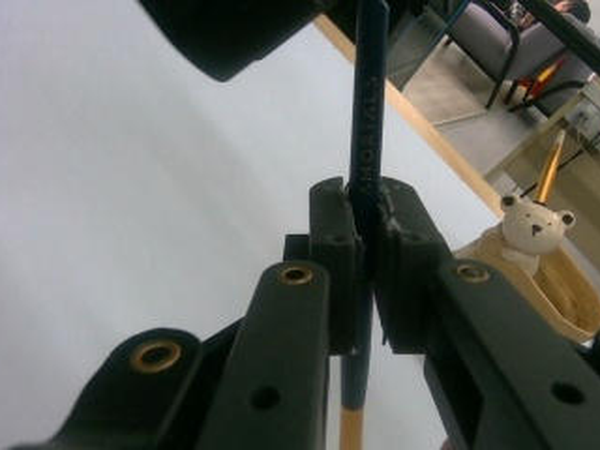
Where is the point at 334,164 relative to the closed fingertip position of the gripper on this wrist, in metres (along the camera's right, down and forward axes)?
(0.010, -0.053, 0.202)

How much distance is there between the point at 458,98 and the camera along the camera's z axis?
2809 millimetres

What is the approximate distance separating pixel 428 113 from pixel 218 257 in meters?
2.40

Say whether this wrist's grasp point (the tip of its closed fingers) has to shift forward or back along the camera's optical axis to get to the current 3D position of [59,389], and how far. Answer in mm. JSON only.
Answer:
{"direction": "forward", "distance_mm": 36}

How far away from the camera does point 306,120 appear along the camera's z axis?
13.01 inches

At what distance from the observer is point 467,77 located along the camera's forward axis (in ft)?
10.79

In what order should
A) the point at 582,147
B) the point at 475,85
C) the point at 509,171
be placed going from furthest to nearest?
1. the point at 475,85
2. the point at 509,171
3. the point at 582,147

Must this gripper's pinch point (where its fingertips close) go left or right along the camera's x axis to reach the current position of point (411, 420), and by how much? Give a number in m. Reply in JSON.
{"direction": "right", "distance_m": 0.040}

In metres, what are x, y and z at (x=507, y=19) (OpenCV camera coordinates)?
(1.504, -1.493, 2.837)

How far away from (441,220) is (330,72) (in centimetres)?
18.7

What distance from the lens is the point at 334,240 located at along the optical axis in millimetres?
81

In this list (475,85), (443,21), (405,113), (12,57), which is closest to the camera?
(12,57)

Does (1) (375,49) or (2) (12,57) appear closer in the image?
(1) (375,49)

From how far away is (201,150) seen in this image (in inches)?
9.91

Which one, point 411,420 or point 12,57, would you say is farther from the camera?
point 12,57

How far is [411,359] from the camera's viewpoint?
231 millimetres

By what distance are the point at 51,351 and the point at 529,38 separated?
138.24 inches

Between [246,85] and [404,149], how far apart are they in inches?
6.27

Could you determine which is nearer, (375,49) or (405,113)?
(375,49)

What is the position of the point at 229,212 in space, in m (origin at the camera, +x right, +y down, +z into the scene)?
(-0.039, -0.007, 0.233)

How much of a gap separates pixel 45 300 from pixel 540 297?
0.22m

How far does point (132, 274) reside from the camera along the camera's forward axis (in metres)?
0.18

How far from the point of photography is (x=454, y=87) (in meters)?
2.94

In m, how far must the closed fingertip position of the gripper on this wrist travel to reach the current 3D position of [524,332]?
0.06

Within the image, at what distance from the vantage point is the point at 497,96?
3353mm

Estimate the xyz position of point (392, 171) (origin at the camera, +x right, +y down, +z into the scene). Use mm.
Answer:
(81, -46, 350)

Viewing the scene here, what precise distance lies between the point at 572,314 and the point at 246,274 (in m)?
0.19
